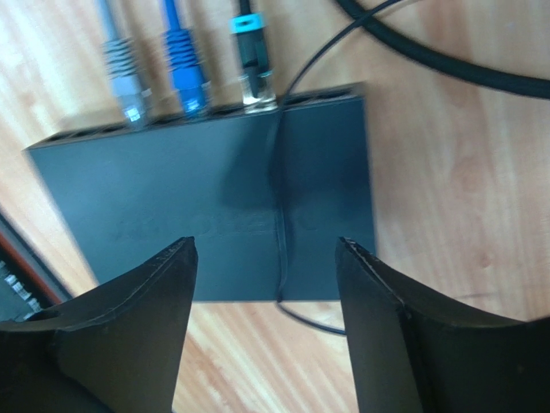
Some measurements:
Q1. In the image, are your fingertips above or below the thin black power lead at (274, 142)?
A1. below

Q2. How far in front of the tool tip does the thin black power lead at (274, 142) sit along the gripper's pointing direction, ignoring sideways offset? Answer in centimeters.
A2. approximately 3.1 centimeters

